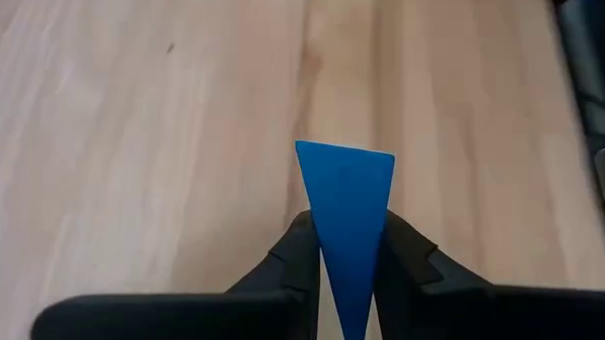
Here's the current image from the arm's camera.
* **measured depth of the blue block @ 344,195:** 3.2 inches
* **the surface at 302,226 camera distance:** 3.6 inches
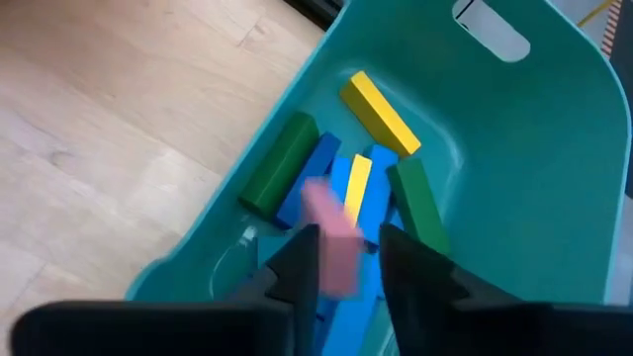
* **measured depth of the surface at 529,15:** 7.8 inches
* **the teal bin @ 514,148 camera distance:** 9.8 inches
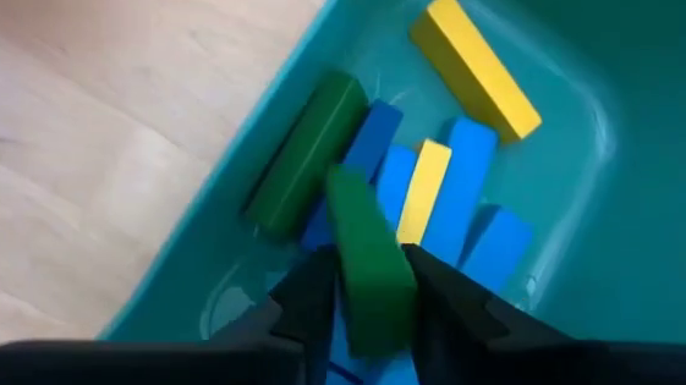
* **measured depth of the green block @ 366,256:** 3.6 inches
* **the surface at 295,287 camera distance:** 3.0 inches
